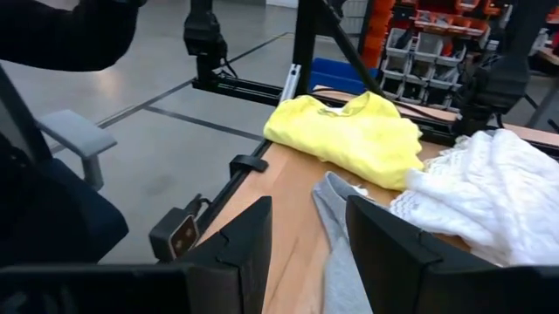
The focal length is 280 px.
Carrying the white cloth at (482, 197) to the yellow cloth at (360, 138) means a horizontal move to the left in the frame.
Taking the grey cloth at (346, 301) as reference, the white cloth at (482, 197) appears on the right side in the photo.
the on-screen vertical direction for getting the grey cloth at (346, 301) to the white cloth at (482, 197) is up
